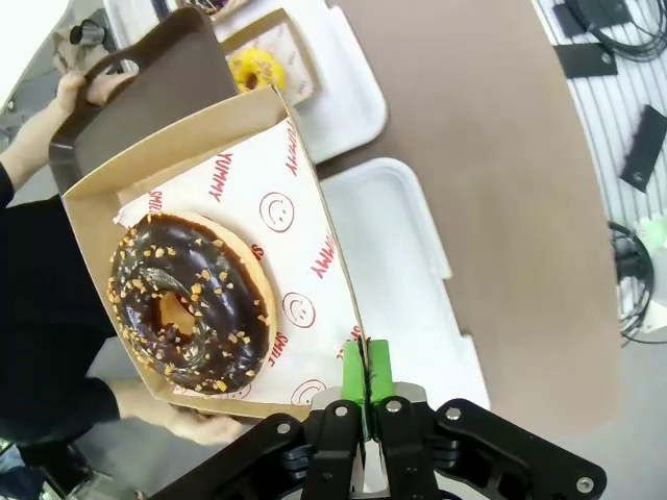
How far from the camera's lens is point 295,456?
0.092m

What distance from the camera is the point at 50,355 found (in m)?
0.483

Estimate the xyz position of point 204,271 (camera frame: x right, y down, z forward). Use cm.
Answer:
(-5.3, 0.7, 15.1)

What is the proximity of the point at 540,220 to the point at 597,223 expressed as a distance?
0.090 meters

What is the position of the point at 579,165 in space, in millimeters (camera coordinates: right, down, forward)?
(328, -118, 416)

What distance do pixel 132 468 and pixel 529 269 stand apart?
3.899 m

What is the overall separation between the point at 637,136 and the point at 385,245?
1.606ft

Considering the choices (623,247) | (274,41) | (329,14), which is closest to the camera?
(329,14)

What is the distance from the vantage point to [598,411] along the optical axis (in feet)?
1.717

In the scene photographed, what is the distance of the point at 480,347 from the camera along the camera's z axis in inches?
21.36

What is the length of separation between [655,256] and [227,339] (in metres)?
0.737

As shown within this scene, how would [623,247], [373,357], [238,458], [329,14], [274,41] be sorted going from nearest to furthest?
[238,458] < [373,357] < [329,14] < [274,41] < [623,247]

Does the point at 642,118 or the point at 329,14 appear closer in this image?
the point at 329,14

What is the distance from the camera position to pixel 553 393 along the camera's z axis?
1.755ft

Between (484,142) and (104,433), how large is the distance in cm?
378.4

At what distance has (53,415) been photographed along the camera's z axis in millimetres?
467

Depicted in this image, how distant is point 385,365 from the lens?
12.8 cm

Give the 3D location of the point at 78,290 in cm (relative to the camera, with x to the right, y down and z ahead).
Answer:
(-44.4, 6.2, 55.6)

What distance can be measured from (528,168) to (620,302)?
38.5 cm

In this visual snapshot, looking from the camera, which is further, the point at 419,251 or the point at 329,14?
the point at 419,251

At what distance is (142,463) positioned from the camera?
9.155ft

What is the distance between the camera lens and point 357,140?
46.1cm
